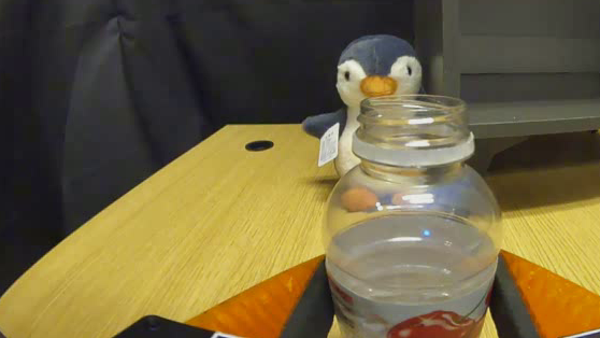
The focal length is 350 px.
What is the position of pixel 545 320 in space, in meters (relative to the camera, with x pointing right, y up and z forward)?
(0.068, -0.059, 0.078)

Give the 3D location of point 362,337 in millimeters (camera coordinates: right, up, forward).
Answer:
(18, -76, 120)

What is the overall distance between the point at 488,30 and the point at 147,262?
2.012ft

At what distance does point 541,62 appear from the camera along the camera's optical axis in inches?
17.74

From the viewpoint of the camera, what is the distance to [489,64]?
477 millimetres

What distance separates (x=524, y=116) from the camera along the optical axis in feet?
0.92

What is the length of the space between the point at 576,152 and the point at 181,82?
0.94 metres

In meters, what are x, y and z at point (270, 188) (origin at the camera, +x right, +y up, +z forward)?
(-0.045, -0.034, 0.510)

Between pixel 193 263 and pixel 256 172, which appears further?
pixel 256 172

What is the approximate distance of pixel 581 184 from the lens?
1.145ft

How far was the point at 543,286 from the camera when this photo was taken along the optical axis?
0.10 meters

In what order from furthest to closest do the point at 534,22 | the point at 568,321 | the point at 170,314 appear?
the point at 534,22
the point at 170,314
the point at 568,321

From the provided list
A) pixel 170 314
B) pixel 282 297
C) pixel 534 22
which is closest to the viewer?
pixel 282 297

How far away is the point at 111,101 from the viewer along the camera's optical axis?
0.78 m

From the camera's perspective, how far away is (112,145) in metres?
0.81

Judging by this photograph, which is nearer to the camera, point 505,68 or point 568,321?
point 568,321

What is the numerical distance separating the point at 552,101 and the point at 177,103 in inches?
34.84

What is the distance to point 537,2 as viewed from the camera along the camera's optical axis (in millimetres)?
401

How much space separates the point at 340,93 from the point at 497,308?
1.114 ft

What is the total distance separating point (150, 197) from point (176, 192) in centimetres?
4.6

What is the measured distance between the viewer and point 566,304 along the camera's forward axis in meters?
0.08

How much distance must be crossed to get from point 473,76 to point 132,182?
0.87 m

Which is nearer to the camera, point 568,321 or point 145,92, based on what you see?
point 568,321
